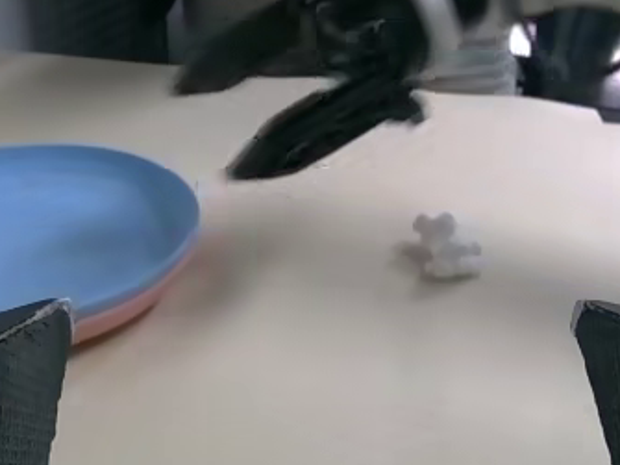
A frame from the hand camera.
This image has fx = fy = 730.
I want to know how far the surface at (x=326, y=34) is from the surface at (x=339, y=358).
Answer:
roughly 15.0 centimetres
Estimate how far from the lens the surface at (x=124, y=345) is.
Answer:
roughly 34.2 centimetres
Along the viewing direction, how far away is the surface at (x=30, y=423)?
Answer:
roughly 8.3 centimetres
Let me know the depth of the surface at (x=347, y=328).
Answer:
roughly 36.3 centimetres
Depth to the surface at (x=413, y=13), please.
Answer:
roughly 32.6 centimetres
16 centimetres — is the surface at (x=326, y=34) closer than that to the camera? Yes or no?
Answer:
no
